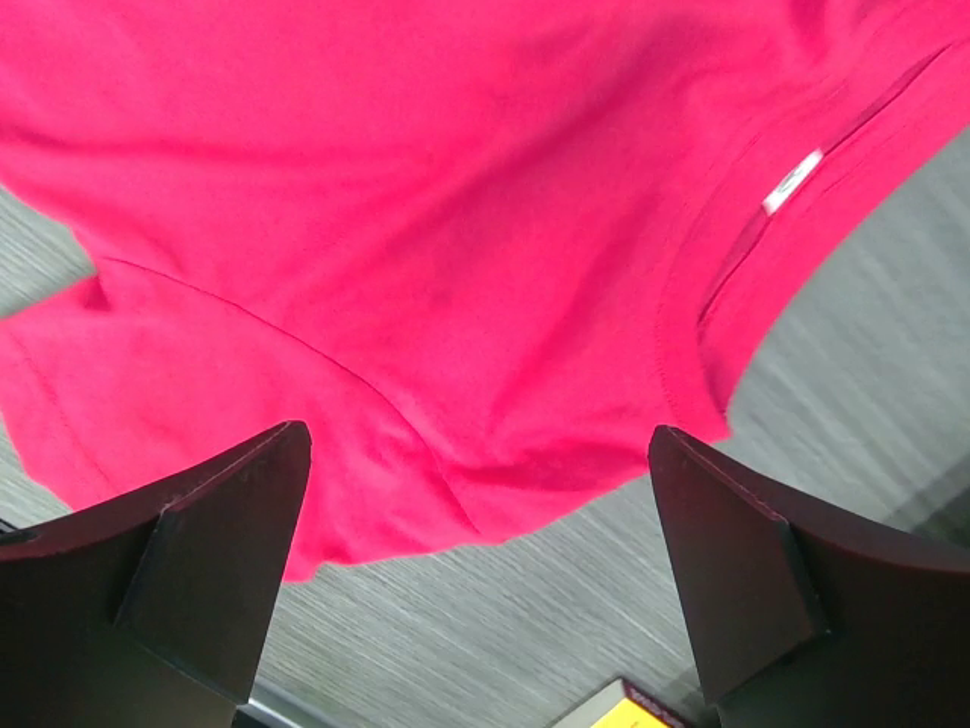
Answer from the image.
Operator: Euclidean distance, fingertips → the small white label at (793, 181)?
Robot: 16 cm.
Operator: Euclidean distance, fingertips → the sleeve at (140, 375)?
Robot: 17 cm.
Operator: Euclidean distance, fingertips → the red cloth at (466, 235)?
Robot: 10 cm.
